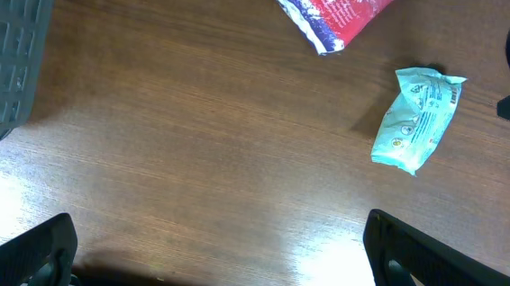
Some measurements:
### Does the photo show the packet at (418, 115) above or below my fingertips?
Above

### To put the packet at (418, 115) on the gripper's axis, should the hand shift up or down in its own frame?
Down

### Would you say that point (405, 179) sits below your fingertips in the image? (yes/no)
No

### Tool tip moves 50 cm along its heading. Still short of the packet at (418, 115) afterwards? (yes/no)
No

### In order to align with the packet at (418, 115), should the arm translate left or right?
right

